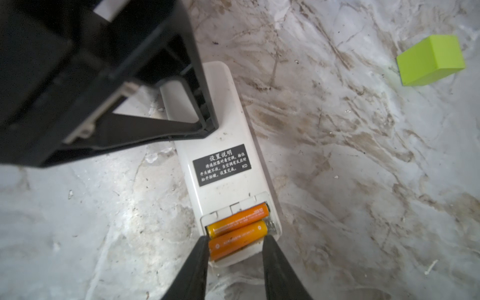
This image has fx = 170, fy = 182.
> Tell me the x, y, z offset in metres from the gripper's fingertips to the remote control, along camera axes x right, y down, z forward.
(-0.008, -0.052, 0.022)
